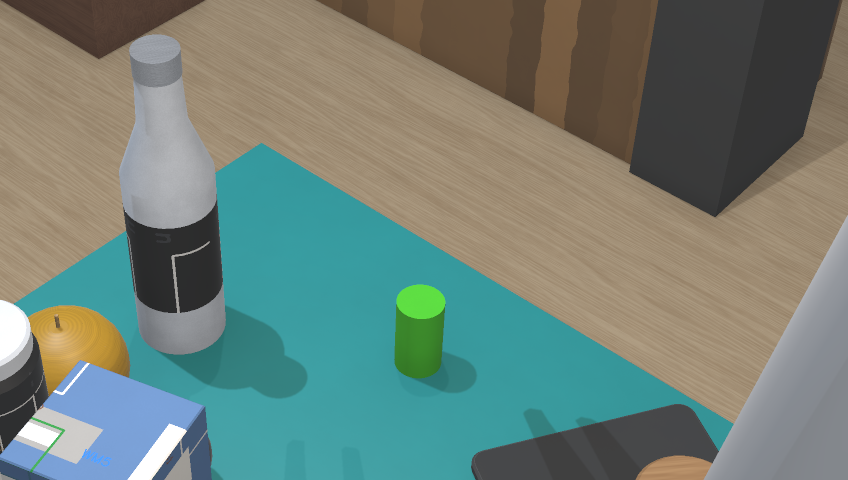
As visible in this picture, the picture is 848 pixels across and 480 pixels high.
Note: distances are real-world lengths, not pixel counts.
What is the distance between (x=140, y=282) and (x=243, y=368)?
0.300 feet

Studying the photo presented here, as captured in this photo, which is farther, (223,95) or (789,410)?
(223,95)

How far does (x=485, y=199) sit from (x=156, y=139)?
4.562 ft

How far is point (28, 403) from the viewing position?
0.837 meters

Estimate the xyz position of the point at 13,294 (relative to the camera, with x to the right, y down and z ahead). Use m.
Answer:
(-0.573, 0.076, 2.085)

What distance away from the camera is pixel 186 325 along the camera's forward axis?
0.999 metres

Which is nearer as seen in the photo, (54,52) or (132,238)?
(132,238)

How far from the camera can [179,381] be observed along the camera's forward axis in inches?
39.29

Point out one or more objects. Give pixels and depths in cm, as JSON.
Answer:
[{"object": "bottle", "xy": [170, 209], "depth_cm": 92.8}]

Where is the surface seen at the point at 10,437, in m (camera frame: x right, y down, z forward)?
(-0.233, 0.111, 0.841)

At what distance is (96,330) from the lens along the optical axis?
935mm

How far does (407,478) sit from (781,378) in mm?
606

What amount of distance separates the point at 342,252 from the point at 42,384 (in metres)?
0.303

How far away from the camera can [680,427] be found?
97.4cm

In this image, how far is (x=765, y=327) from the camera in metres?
2.094

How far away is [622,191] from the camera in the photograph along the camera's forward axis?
7.548 ft

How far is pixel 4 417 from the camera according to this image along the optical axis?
0.829 meters
